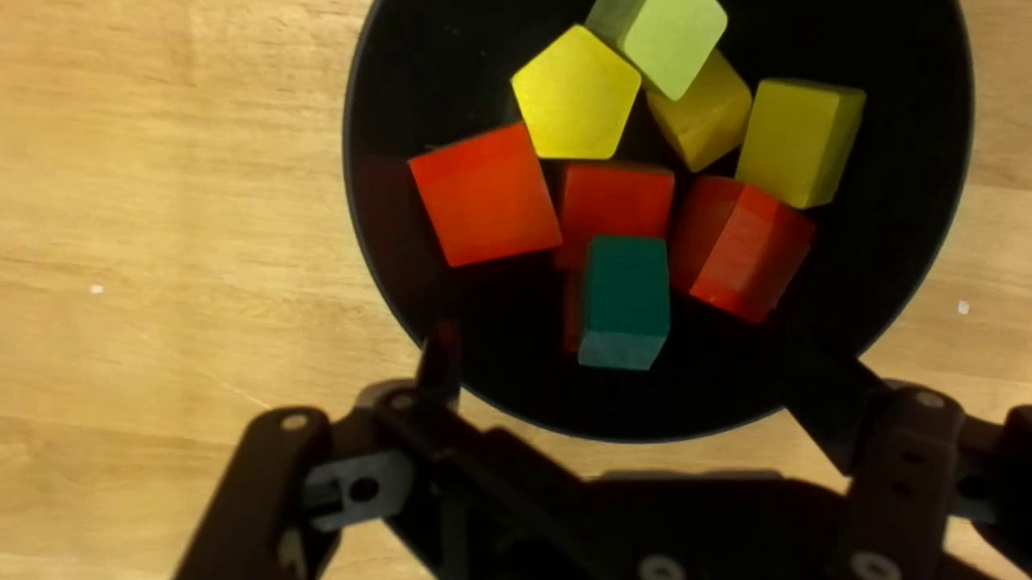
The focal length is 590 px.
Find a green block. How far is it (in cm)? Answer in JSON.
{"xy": [624, 290], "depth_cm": 17.8}
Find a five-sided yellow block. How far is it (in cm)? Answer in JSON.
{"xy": [576, 97], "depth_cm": 17.9}
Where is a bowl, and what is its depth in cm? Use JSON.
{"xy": [911, 161], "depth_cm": 17.3}
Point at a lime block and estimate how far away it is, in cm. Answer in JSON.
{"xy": [676, 39], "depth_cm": 17.4}
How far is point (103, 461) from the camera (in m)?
0.27
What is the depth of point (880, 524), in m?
0.07
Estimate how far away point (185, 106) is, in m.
0.23
